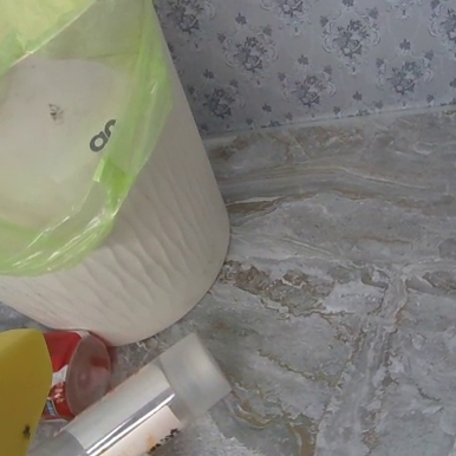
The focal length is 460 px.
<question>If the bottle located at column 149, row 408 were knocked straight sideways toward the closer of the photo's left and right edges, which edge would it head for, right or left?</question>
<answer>left</answer>
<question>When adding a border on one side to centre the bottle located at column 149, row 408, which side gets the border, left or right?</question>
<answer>left</answer>
